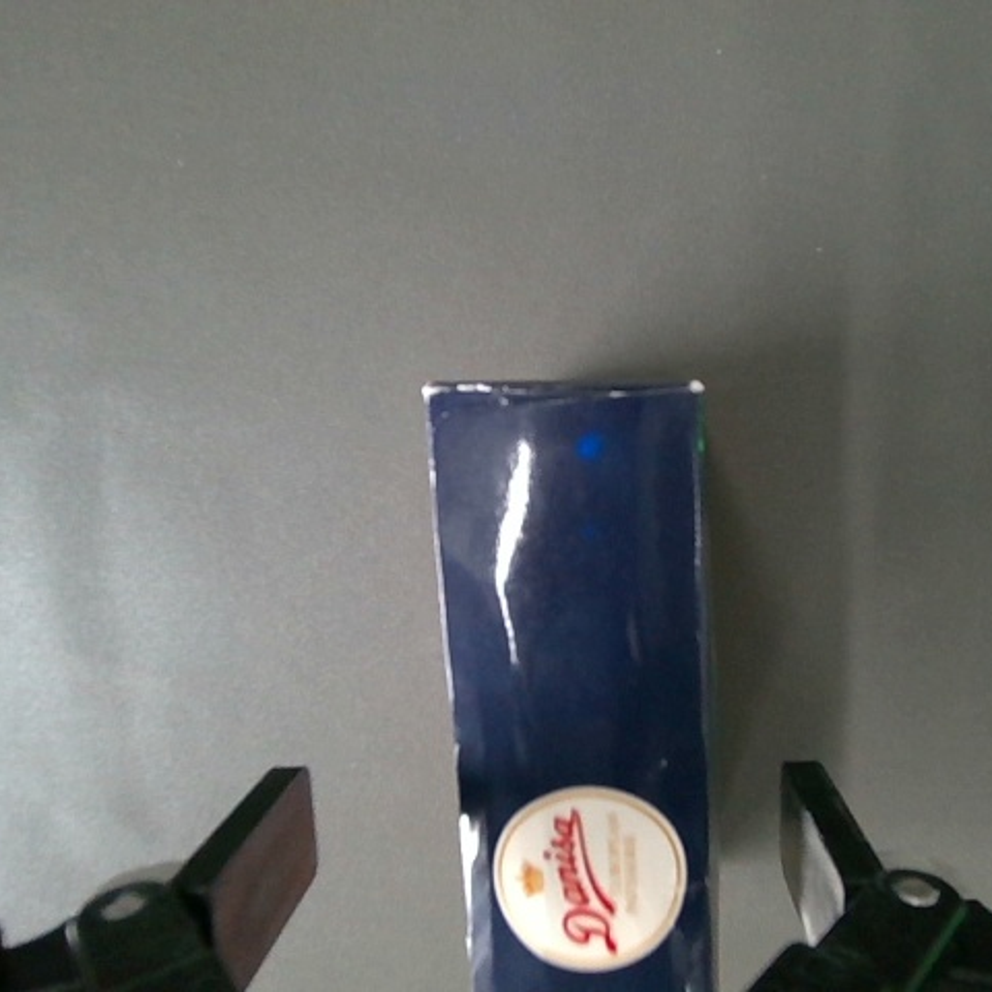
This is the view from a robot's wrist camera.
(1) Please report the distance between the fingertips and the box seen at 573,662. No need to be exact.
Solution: 5 cm
